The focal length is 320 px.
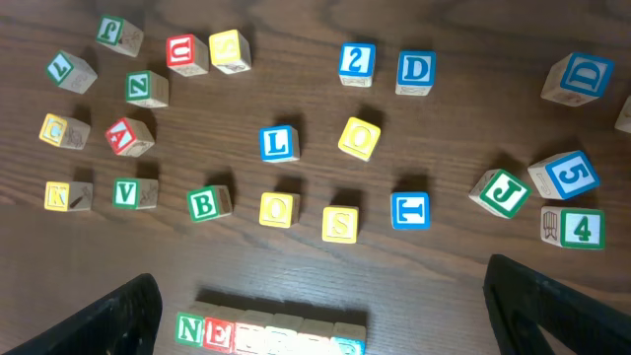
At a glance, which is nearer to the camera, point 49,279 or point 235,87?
point 235,87

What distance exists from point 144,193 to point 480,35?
363 millimetres

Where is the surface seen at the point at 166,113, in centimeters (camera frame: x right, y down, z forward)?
(-16.2, -6.9, 35.2)

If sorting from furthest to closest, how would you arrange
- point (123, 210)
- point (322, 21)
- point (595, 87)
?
point (123, 210) > point (322, 21) > point (595, 87)

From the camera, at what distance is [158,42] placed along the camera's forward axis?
35.7 centimetres

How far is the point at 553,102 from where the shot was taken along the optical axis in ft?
0.913

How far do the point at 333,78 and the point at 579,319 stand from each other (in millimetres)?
286

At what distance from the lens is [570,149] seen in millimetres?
275

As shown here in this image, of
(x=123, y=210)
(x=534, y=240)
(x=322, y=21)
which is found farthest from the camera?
(x=123, y=210)

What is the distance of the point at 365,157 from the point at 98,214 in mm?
311

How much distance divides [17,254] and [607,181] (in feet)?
2.059

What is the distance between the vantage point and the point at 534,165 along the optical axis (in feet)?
0.882

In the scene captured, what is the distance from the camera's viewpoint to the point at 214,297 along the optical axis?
1.096ft

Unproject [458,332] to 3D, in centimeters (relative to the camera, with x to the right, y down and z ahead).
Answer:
(13.3, 14.2, 28.7)

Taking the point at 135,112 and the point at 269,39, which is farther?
the point at 135,112

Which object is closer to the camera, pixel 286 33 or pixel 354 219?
pixel 354 219

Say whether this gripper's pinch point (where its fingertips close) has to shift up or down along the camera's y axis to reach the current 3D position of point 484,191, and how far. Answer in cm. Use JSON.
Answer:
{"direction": "up", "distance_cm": 2.2}

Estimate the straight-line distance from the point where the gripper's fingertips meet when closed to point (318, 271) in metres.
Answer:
0.227

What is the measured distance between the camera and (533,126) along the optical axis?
28.1cm

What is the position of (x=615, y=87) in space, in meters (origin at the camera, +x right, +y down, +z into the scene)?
(0.258, -0.075, 0.270)

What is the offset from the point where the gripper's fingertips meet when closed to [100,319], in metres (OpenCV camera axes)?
(-0.047, -0.003, -0.024)

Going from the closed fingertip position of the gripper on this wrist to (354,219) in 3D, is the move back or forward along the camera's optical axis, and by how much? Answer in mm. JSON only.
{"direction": "forward", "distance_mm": 184}

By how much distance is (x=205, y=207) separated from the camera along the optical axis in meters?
0.306

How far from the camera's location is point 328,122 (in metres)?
0.317

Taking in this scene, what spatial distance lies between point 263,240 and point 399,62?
212mm

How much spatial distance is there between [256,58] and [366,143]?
151 mm

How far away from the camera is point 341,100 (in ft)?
1.033
